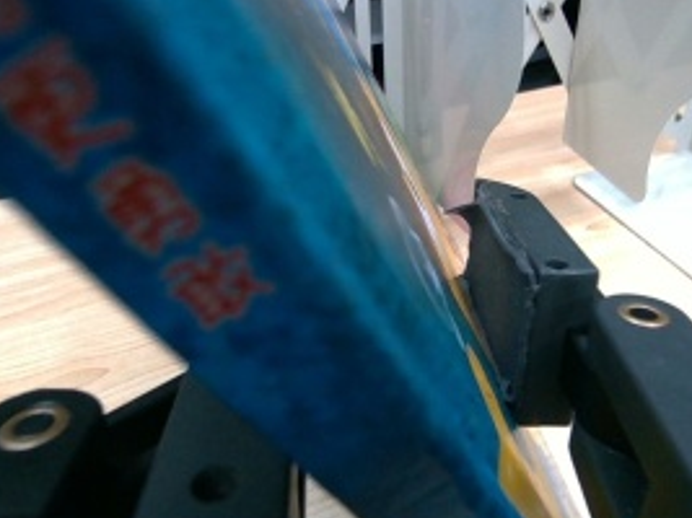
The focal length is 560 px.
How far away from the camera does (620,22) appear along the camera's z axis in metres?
0.260

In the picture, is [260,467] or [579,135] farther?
[579,135]

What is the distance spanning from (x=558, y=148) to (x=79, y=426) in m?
0.354

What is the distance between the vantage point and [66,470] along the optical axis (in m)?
0.057

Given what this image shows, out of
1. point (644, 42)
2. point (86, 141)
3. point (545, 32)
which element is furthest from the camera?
point (545, 32)

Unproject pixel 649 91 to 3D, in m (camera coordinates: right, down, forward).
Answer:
(0.143, -0.079, 0.255)

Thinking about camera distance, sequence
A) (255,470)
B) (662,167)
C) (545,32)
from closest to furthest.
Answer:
(255,470), (545,32), (662,167)

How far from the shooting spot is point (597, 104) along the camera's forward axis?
0.292m

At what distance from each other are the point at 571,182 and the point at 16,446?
32.0cm

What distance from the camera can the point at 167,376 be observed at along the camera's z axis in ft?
0.772

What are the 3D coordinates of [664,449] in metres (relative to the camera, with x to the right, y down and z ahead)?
(0.033, 0.020, 0.056)

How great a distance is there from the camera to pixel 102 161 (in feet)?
0.115

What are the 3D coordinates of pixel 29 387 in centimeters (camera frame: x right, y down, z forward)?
(-13.0, 5.3, 23.9)

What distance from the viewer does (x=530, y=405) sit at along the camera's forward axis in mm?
91

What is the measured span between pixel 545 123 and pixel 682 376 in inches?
14.25

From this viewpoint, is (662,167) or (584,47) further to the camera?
(662,167)

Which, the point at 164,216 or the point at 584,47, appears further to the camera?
the point at 584,47

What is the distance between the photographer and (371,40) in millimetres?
268

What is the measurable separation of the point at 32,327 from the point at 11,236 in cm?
9.6

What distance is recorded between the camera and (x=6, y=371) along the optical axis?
9.76 inches

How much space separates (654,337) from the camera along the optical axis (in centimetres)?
7.2

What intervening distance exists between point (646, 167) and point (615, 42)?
0.063m
